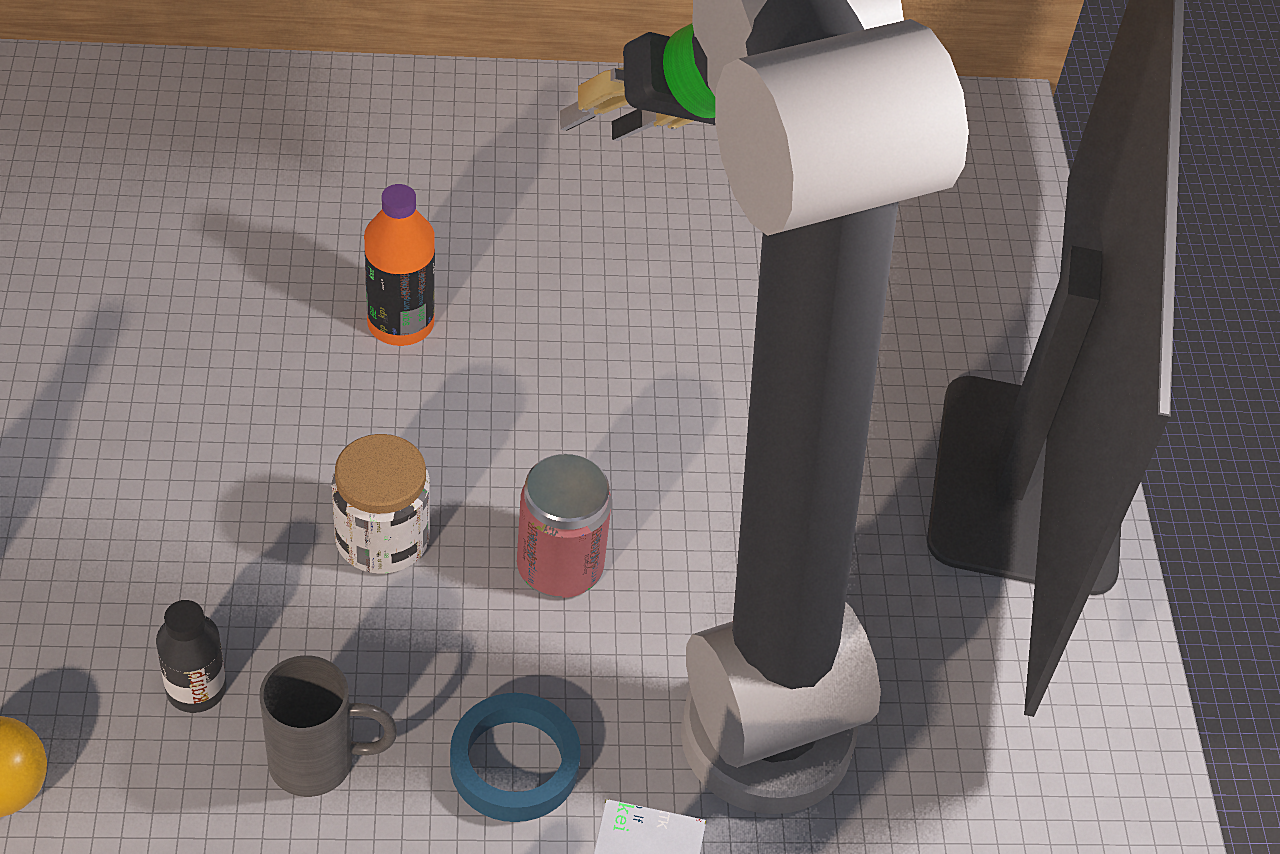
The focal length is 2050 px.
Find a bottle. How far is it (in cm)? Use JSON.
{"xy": [400, 270], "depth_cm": 183.0}
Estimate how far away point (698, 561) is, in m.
1.787
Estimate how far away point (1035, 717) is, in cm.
171.6
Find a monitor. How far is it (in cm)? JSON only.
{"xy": [1079, 364], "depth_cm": 167.7}
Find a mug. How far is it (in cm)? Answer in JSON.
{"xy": [310, 704], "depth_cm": 162.9}
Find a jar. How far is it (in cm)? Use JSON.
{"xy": [381, 503], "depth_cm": 167.4}
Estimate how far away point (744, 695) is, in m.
1.543
